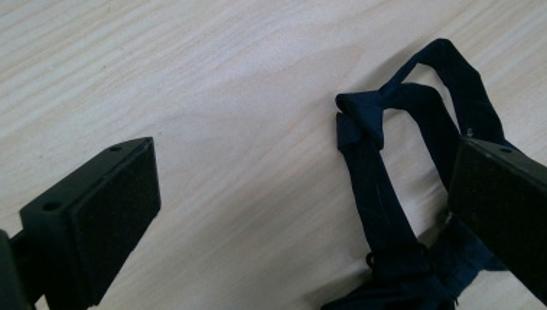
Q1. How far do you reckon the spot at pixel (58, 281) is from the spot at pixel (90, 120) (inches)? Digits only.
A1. 3.6

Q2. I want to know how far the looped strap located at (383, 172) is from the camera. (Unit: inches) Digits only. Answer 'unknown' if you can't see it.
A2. 4.6

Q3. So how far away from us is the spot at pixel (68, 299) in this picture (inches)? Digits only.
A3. 2.6

